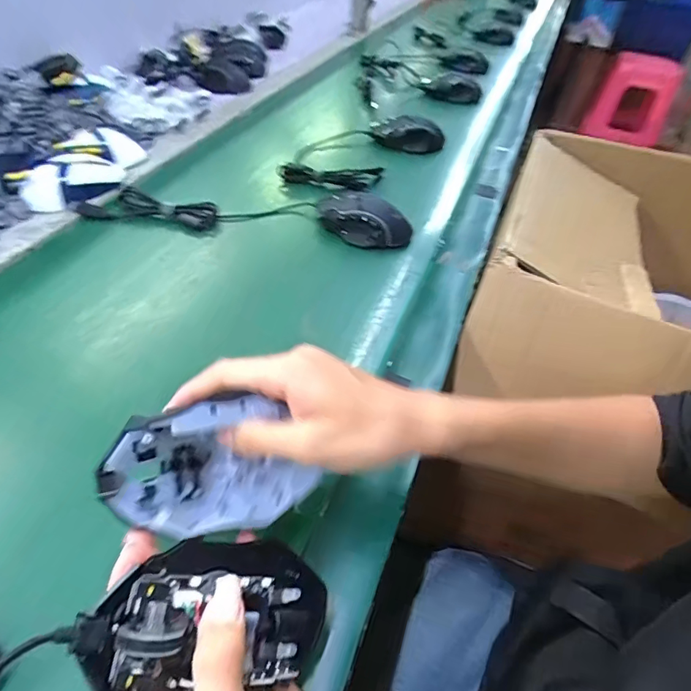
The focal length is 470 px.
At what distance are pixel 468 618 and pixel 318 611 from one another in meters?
0.247

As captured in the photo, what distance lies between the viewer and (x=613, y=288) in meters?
0.519

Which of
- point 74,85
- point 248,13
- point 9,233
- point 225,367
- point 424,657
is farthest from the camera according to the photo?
point 248,13

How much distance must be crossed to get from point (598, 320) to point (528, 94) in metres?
0.897

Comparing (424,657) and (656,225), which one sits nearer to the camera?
(424,657)

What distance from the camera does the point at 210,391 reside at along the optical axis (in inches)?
10.56

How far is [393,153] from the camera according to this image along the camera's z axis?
72.9cm

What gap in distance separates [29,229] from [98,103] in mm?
289

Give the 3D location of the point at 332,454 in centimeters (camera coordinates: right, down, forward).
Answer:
(-0.7, 5.9, 25.5)

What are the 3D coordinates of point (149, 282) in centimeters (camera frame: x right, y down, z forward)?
(-19.9, -6.4, 47.3)

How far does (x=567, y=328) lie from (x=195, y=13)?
1.220 metres

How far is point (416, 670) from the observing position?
40.6 cm

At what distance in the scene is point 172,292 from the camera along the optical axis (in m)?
0.462

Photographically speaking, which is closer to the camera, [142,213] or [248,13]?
[142,213]

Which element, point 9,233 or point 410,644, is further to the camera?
point 9,233

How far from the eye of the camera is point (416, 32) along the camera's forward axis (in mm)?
1105

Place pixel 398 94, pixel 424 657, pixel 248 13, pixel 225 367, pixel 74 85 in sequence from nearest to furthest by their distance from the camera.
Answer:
1. pixel 225 367
2. pixel 424 657
3. pixel 74 85
4. pixel 398 94
5. pixel 248 13

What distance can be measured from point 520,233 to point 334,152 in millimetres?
377

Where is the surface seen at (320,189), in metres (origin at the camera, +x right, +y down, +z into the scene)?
(-0.034, -0.211, 0.631)

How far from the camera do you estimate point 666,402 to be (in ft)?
1.156

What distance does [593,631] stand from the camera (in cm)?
36.0

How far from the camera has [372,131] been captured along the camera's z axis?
713 mm

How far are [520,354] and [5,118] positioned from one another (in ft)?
2.151
